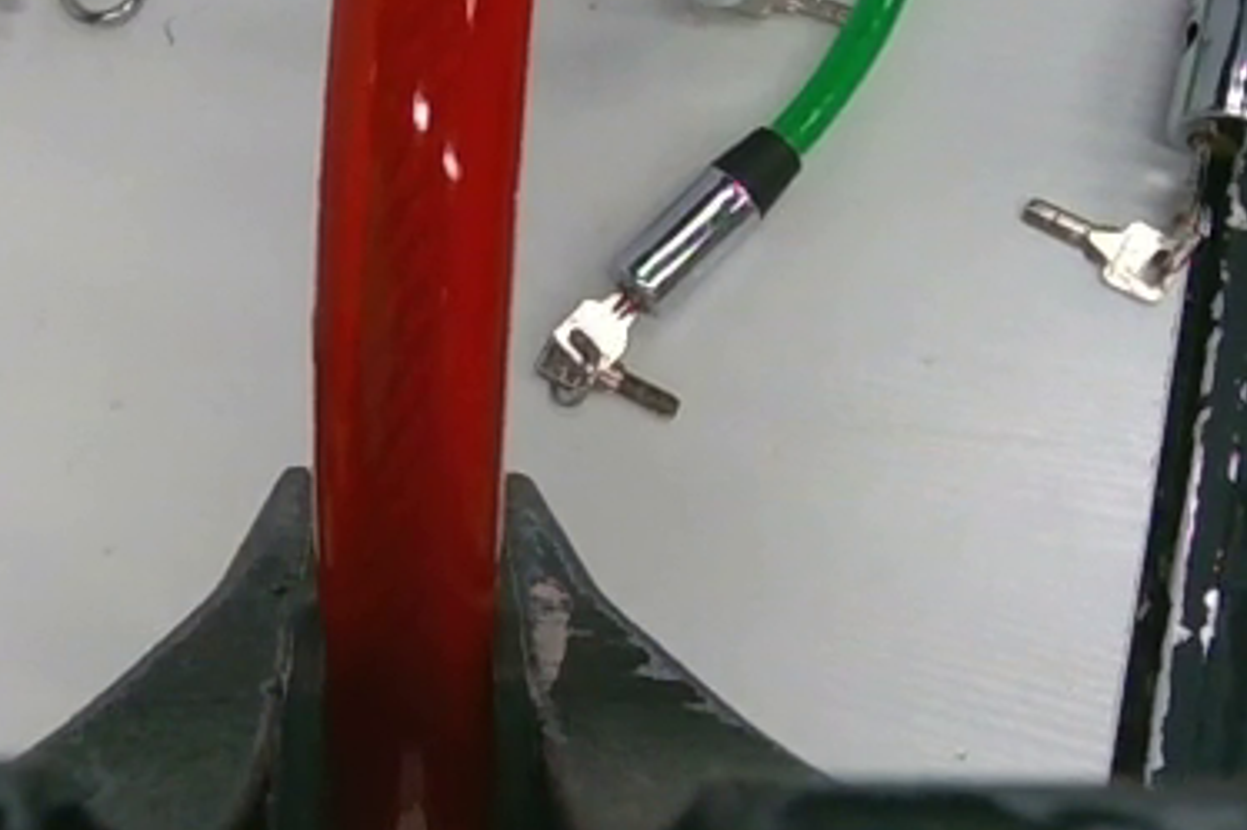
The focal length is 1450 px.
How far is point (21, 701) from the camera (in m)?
0.407
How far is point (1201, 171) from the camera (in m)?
0.375
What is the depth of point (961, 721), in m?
0.351
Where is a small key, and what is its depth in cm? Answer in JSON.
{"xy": [1135, 248], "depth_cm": 37.4}
